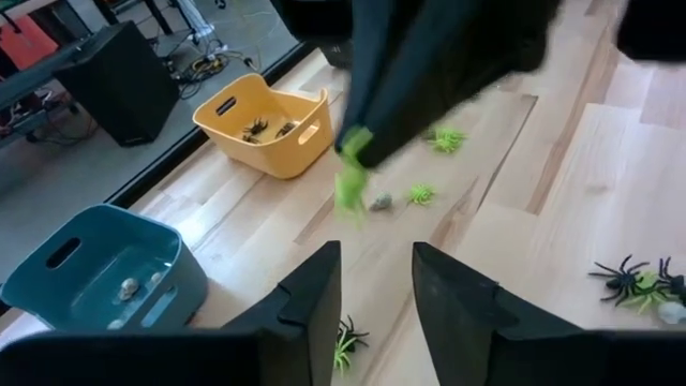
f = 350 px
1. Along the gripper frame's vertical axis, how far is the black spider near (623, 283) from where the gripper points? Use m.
For the arm to point straight at the black spider near (623, 283), its up/down shift in the gripper's frame is 0.073m down.
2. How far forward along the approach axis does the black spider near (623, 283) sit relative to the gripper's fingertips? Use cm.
Approximately 9.3cm.
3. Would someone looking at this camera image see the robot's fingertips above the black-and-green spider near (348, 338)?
Yes.
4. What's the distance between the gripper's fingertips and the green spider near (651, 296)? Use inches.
That's about 8.2in.
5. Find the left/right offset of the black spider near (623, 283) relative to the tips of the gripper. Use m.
Maybe 0.168m to the right.
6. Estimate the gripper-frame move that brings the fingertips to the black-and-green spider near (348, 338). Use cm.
The gripper should go 0.9cm to the left, 12.0cm down and 9.7cm forward.
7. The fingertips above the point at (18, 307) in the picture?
Yes.
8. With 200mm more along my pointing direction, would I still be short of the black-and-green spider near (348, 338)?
no
